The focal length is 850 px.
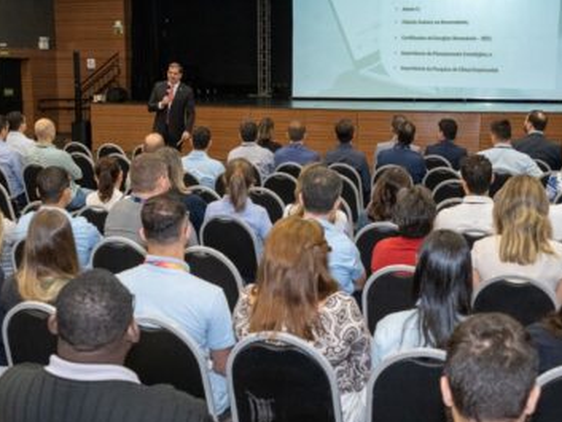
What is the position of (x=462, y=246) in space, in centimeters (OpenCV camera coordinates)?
(66, 13, 309)

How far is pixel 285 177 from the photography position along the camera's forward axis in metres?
7.41

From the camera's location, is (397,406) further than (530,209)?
No

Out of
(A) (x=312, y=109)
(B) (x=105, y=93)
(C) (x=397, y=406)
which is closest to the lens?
(C) (x=397, y=406)

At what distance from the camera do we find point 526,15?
14.1m

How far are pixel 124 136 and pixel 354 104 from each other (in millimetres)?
3928

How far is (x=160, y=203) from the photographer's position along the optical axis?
11.9 feet

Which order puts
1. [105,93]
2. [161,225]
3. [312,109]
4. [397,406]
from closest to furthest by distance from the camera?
1. [397,406]
2. [161,225]
3. [312,109]
4. [105,93]

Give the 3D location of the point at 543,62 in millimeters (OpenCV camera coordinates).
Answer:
(4322, -2420, 14155)

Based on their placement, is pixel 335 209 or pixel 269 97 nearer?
pixel 335 209

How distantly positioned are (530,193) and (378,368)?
1.83 metres

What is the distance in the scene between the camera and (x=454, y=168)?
29.1 ft

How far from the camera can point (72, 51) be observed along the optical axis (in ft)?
57.1

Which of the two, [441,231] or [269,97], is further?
[269,97]

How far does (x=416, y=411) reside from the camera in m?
2.77

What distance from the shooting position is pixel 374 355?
3.21m

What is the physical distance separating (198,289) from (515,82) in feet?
39.6

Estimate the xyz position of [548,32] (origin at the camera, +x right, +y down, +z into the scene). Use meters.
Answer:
(4.35, -2.88, 14.03)

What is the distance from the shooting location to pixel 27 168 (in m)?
8.22

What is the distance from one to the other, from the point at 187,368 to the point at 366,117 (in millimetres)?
10196

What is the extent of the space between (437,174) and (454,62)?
7.42m

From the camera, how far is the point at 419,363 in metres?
2.68

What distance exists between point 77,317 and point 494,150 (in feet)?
21.4
